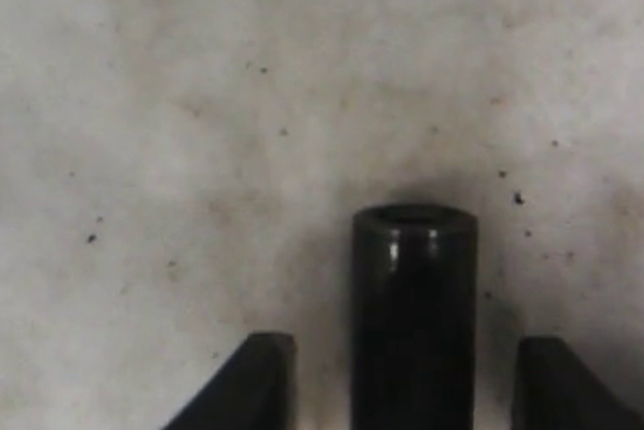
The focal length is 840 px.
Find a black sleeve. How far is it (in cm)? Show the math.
Pixel: (414, 330)
Endpoints: (350, 335), (475, 338)
Span in the image = sqrt((475 - 350)^2 + (338 - 335)^2) = 125 px
True span: about 1.8 cm
Depth = focal length * true span / span in the image = 840 * 1.8 / 125 = 12.1 cm
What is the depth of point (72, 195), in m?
0.136
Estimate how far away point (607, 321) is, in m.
0.129
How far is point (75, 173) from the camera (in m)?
0.136
